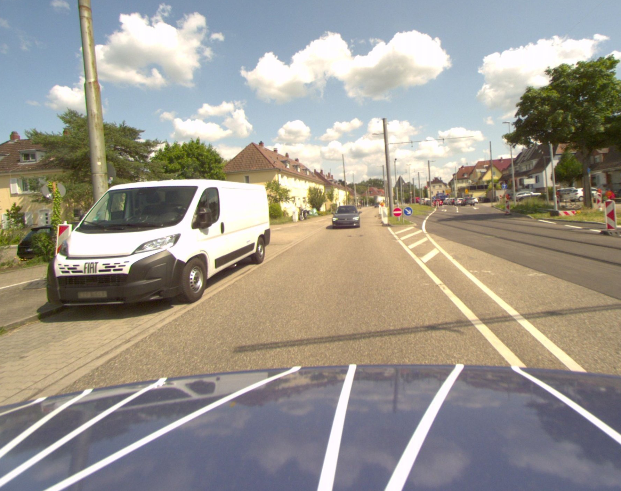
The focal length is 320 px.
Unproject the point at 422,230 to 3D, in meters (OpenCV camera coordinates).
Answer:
(6.41, -0.81, 17.24)

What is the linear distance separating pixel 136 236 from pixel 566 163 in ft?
165

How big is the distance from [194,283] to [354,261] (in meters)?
5.01

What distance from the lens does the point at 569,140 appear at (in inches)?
730

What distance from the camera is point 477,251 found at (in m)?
9.72

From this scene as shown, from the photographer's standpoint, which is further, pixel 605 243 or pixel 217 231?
pixel 605 243

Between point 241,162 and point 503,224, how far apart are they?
3218 centimetres

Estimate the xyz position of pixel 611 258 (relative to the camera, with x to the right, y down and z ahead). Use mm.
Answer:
(7883, 396, 7405)

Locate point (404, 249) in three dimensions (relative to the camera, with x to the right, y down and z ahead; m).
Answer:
(3.50, 0.15, 11.33)

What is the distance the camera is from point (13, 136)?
35.3 m

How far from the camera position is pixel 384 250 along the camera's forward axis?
36.9 feet

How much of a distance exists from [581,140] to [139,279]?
25100mm

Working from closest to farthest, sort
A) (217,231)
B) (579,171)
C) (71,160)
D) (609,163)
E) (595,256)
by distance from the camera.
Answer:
(217,231)
(595,256)
(71,160)
(609,163)
(579,171)

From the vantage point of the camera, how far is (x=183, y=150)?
37.5 metres

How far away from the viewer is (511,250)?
9.51 metres

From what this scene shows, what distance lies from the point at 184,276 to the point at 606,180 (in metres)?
48.1

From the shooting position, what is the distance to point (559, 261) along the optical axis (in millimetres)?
7468

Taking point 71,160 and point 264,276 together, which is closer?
point 264,276

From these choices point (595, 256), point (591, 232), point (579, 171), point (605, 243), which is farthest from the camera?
point (579, 171)

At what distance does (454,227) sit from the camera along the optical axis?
18906mm

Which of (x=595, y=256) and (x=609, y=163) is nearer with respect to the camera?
(x=595, y=256)

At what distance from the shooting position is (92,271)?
497 centimetres

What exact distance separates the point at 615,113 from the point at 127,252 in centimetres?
2577
